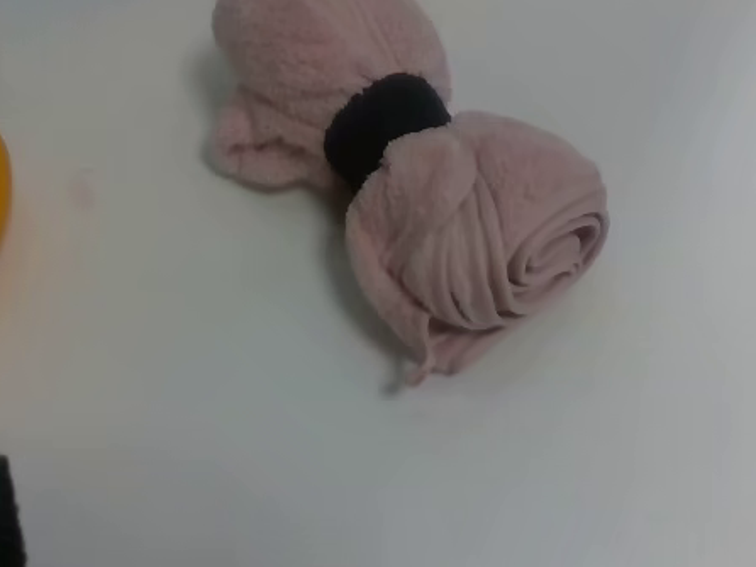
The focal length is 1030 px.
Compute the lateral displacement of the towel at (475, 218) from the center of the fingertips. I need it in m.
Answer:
Taken left-right from the claw, the towel at (475, 218) is located 0.019 m right.
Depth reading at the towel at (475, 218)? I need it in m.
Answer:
The distance from the camera to the towel at (475, 218) is 0.372 m.
